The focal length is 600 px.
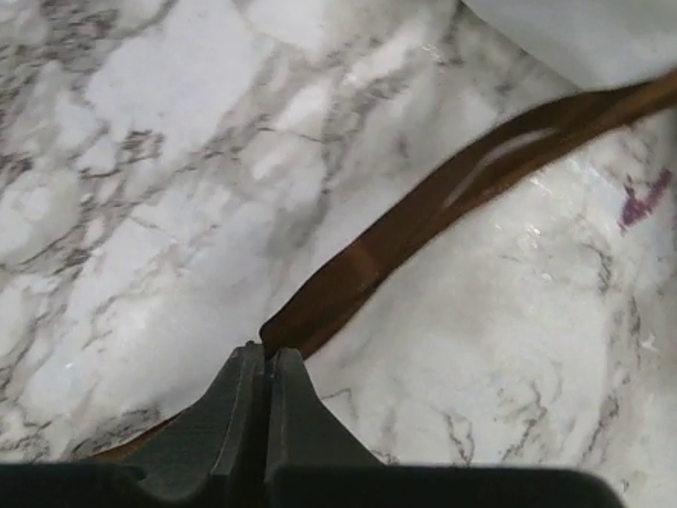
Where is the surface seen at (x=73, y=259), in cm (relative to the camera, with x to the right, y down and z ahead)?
(-8.5, 0.2, 18.5)

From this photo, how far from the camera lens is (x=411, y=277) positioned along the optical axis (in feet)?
0.669

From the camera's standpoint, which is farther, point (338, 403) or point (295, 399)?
point (338, 403)

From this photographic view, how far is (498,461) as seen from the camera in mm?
207

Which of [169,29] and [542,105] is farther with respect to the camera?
[542,105]

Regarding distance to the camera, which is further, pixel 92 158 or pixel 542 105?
pixel 542 105

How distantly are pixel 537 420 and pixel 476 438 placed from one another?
2.3cm

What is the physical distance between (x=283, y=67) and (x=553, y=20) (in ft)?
0.274

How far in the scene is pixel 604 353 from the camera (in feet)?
0.705

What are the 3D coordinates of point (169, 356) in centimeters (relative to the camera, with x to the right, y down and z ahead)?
(-5.5, 3.3, 18.9)

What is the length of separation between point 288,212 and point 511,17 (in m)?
0.091

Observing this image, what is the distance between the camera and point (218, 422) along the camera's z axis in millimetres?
92

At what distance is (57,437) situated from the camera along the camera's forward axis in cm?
18.2

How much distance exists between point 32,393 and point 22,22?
11.8 cm

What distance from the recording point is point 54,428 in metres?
0.182

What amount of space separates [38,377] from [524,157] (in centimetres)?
17.6

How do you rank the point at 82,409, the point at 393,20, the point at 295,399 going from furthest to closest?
the point at 393,20 → the point at 82,409 → the point at 295,399

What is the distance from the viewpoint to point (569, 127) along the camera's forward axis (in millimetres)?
211

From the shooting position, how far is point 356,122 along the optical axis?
0.203 meters

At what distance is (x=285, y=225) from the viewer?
197mm

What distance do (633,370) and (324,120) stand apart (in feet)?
0.459

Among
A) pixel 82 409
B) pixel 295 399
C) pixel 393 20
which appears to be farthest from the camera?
pixel 393 20

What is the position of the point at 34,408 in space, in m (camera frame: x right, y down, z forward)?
(-0.097, 0.049, 0.181)
